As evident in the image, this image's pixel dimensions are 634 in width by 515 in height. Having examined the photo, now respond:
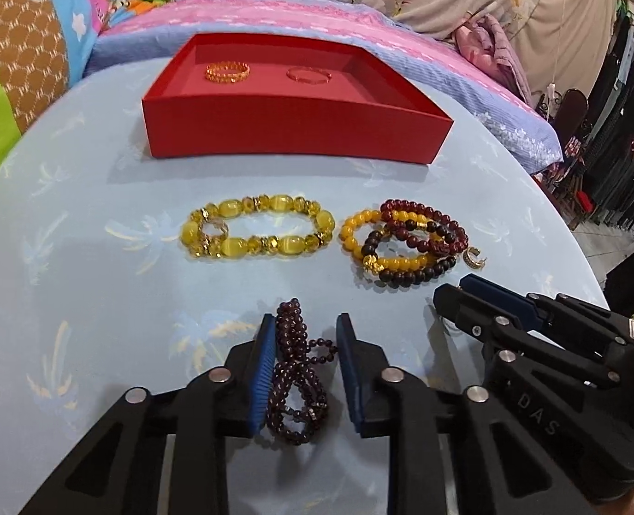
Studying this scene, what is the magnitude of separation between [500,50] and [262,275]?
1190mm

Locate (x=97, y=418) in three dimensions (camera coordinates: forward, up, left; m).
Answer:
(0.081, -0.072, 0.095)

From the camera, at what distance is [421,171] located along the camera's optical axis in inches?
9.13

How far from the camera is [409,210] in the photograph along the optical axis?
0.625ft

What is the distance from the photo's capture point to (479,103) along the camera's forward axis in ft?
1.637

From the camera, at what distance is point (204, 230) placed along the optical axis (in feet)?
0.493

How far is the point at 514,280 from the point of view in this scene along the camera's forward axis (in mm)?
183

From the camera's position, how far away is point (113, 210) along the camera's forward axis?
143 mm

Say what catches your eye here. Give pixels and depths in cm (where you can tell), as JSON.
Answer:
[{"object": "dark purple beaded bracelet", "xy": [298, 381]}, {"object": "thin reddish bangle", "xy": [308, 74]}, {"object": "gold band", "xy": [227, 72]}, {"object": "open red box", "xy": [296, 132], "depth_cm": 18.6}, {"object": "yellow bead bracelet", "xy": [258, 234]}]

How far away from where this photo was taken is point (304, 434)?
0.101 m

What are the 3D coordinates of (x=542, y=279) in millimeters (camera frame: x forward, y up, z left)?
(193, -22, -200)

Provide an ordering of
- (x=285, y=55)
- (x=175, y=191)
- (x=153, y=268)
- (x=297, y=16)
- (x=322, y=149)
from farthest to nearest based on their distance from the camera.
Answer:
(x=297, y=16) → (x=285, y=55) → (x=322, y=149) → (x=175, y=191) → (x=153, y=268)

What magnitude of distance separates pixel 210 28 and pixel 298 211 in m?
0.429

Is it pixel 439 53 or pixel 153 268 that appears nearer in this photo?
pixel 153 268

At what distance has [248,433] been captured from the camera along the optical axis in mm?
64

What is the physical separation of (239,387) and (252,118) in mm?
161

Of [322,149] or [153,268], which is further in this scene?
[322,149]
